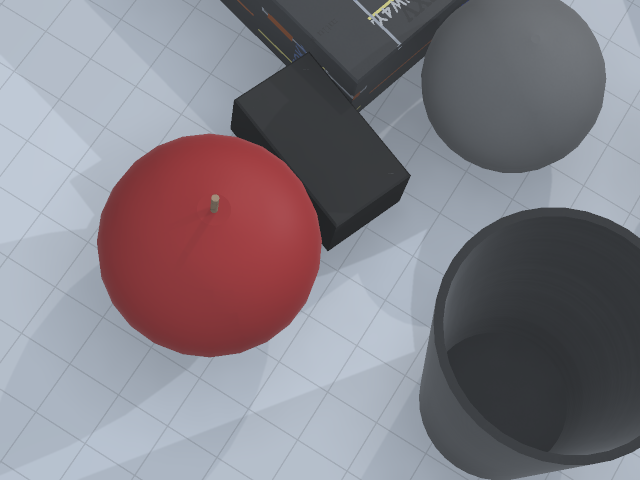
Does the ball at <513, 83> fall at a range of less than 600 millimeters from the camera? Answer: yes
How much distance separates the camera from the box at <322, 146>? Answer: 522 millimeters
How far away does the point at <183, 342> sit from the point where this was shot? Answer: 476 millimeters
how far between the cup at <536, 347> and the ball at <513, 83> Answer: 100 millimeters
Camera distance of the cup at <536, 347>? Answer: 531 millimeters
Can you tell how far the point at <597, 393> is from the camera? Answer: 499 millimeters
